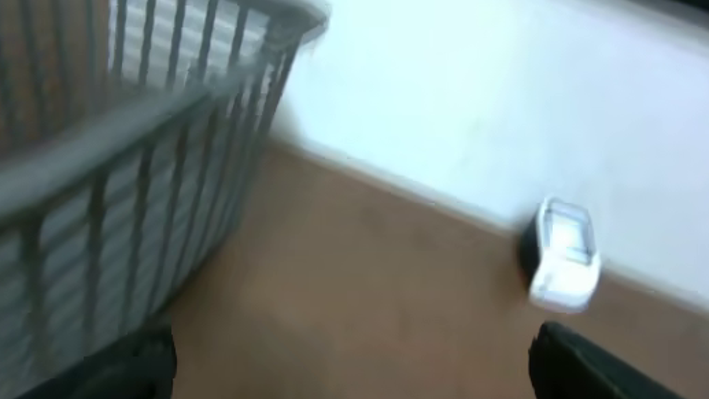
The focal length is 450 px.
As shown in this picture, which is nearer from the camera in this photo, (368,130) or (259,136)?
(259,136)

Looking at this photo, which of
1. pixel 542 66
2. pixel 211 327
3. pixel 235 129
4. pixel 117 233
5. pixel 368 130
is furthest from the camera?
pixel 368 130

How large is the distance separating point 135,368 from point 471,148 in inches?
26.30

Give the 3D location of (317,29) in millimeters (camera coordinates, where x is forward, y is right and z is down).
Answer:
(394, -33, -152)

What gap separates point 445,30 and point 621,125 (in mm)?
287

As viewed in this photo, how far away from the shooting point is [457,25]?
0.612 metres

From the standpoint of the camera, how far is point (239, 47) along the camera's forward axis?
46.3 cm

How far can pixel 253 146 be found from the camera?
1.384 feet

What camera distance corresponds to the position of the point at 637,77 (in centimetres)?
59.7

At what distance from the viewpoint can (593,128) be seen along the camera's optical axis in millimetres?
644

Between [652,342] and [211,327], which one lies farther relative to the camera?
[652,342]

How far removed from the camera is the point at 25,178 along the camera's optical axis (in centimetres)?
14.8

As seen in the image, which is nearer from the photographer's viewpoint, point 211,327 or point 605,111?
point 211,327

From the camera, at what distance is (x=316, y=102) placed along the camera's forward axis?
2.356 ft

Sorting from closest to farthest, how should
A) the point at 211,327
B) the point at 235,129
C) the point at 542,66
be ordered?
the point at 235,129
the point at 211,327
the point at 542,66

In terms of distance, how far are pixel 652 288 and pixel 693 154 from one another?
241 mm

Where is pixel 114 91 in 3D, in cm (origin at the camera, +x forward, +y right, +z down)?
(52.1, -28.6, -12.9)

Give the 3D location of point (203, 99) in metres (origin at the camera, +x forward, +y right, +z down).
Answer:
(0.238, -0.082, -0.054)

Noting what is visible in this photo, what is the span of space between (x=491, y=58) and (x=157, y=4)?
17.12 inches

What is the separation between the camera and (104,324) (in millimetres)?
291

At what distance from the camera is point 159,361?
3.54 inches

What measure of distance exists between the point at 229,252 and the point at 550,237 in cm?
43.7

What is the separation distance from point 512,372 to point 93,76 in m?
0.591
